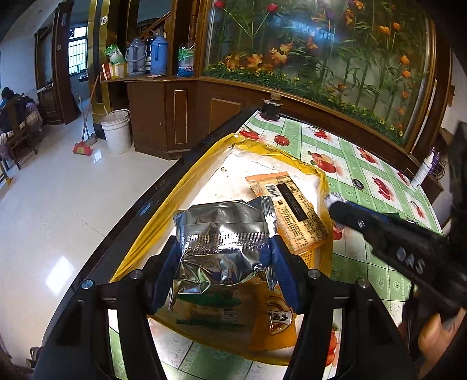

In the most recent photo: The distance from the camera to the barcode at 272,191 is 21.2 cm.
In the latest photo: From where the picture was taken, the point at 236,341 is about 11.7 cm away.
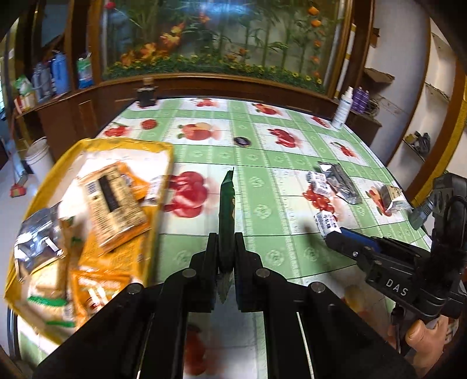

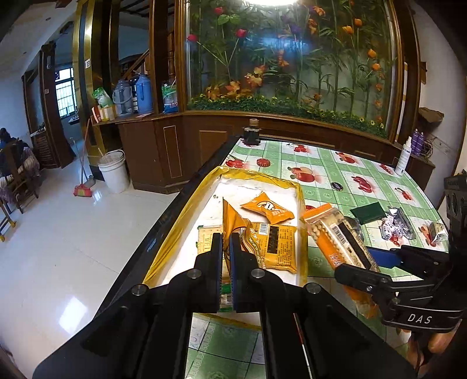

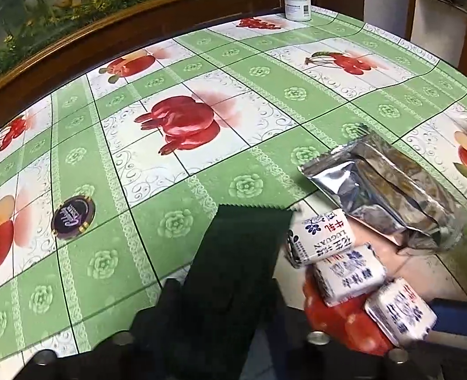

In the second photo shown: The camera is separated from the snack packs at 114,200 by 16.4 cm.
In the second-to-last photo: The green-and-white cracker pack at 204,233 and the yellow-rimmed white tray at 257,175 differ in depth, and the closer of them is the green-and-white cracker pack.
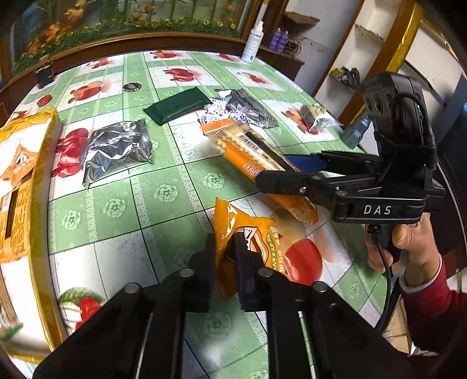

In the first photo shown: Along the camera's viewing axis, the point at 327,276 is 6.9 cm out.
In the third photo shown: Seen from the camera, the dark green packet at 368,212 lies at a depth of 30.1 cm.
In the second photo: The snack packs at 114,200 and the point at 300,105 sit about 139.3 cm from each other.
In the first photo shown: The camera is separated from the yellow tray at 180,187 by 20.0 cm.
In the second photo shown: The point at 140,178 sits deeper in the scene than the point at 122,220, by 9.8 cm.
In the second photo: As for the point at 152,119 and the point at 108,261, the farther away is the point at 152,119.
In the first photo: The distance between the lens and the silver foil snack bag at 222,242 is 10.6 cm.
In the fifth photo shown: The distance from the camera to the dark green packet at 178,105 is 22.3 cm.
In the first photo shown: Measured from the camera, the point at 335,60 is 79.7 cm away.
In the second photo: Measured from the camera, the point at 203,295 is 6.8 cm away.
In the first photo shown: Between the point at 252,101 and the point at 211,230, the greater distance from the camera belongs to the point at 252,101.
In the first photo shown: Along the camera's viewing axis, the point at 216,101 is 121.5 cm out.
